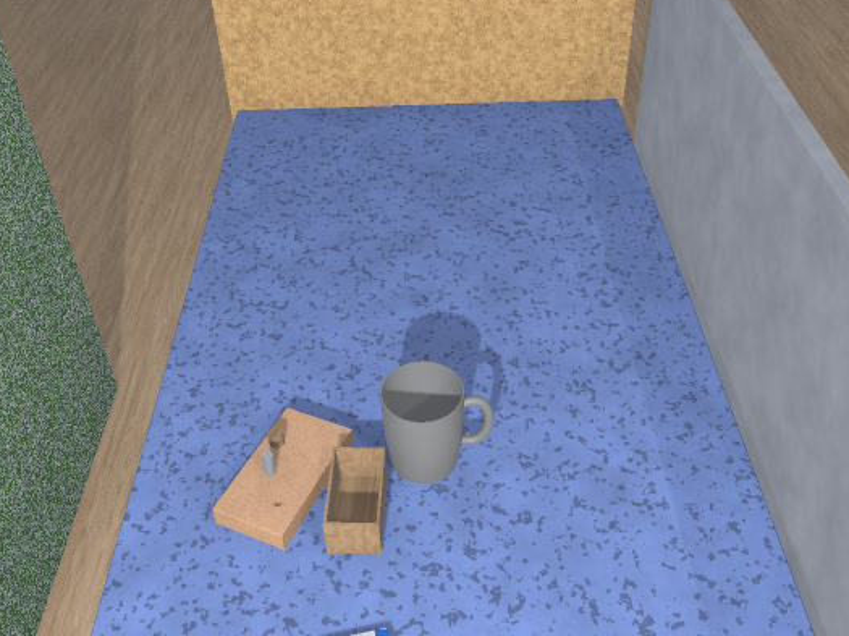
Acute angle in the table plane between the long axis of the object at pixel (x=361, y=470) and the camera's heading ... 3°
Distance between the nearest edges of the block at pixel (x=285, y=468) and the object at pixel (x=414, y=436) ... 0.040m
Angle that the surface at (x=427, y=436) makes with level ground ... 89°
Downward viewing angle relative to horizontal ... 43°
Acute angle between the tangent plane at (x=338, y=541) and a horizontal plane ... 90°
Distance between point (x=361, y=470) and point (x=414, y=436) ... 0.087m
